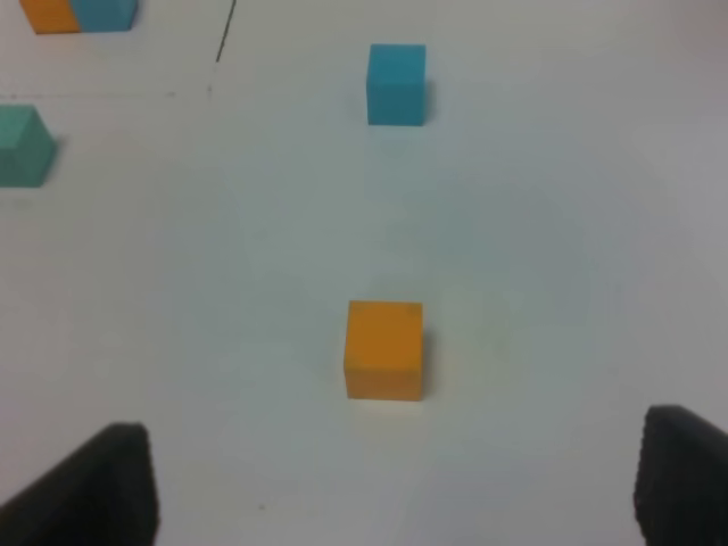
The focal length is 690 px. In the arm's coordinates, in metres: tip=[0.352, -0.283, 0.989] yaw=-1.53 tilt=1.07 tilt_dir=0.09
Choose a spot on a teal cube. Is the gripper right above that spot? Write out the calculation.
Teal cube: pixel (26, 142)
Where the gripper would land: below the image
Offset right in the image ≈ -0.235 m
Offset up in the image ≈ 0.313 m
Image right, in the arm's axes = (cos(yaw), sin(yaw)) = (cos(-1.53), sin(-1.53)) = (0.041, -0.999)
Image up, in the arm's axes = (-sin(yaw), cos(yaw)) = (0.999, 0.041)
Move = offset right · image right + offset up · image up = -0.235 · (0.041, -0.999) + 0.313 · (0.999, 0.041) = (0.303, 0.248) m
New position = tip + move = (0.352, -0.283) + (0.303, 0.248) = (0.655, -0.035) m
Length of the move = √(0.303² + 0.248²) = 0.392 m
Lined up (within 0.02 m)? 0.392 ≥ 0.02, so no
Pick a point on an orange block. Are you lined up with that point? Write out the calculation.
Orange block: pixel (382, 357)
Where the gripper would land: below the image
Offset right in the image ≈ -0.002 m
Offset up in the image ≈ 0.135 m
Image right, in the arm's axes = (cos(yaw), sin(yaw)) = (cos(-1.53), sin(-1.53)) = (0.041, -0.999)
Image up, in the arm's axes = (-sin(yaw), cos(yaw)) = (0.999, 0.041)
Move = offset right · image right + offset up · image up = -0.002 · (0.041, -0.999) + 0.135 · (0.999, 0.041) = (0.135, 0.008) m
New position = tip + move = (0.352, -0.283) + (0.135, 0.008) = (0.487, -0.275) m
Length of the move = √(0.135² + 0.008²) = 0.135 m
Lined up (within 0.02 m)? 0.135 ≥ 0.02, so no
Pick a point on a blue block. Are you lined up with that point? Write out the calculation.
Blue block: pixel (395, 79)
Where the gripper would land: below the image
Offset right in the image ≈ 0.014 m
Offset up in the image ≈ 0.354 m
Image right, in the arm's axes = (cos(yaw), sin(yaw)) = (cos(-1.53), sin(-1.53)) = (0.041, -0.999)
Image up, in the arm's axes = (-sin(yaw), cos(yaw)) = (0.999, 0.041)
Move = offset right · image right + offset up · image up = 0.014 · (0.041, -0.999) + 0.354 · (0.999, 0.041) = (0.354, 0.001) m
New position = tip + move = (0.352, -0.283) + (0.354, 0.001) = (0.706, -0.282) m
Length of the move = √(0.354² + 0.001²) = 0.354 m
Lined up (within 0.02 m)? 0.354 ≥ 0.02, so no
